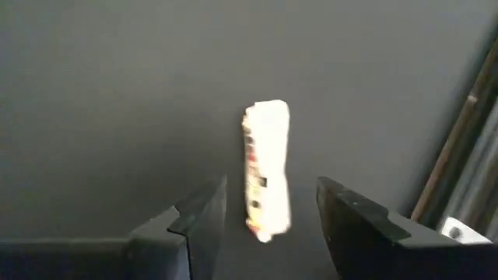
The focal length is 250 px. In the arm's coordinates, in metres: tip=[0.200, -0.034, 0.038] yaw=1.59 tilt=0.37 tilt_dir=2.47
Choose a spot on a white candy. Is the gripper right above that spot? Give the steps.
White candy: at (267, 171)
Where the gripper would land: (252, 168)
Offset right in the image ≈ 0.009 m
Offset up in the image ≈ -0.002 m
Image right, in the arm's axes = (cos(yaw), sin(yaw)) = (cos(1.59), sin(1.59)) = (-0.019, 1.000)
Image up, in the arm's axes = (-sin(yaw), cos(yaw)) = (-1.000, -0.019)
Move = offset right × image right + offset up × image up = 0.009 × (-0.019, 1.000) + (-0.002) × (-1.000, -0.019) = (0.002, 0.009) m
New position = tip + move = (0.200, -0.034) + (0.002, 0.009) = (0.202, -0.025) m
Length of the move = √(0.002² + 0.009²) = 0.009 m
Lined up (within 0.02 m)? 0.009 < 0.02, so yes
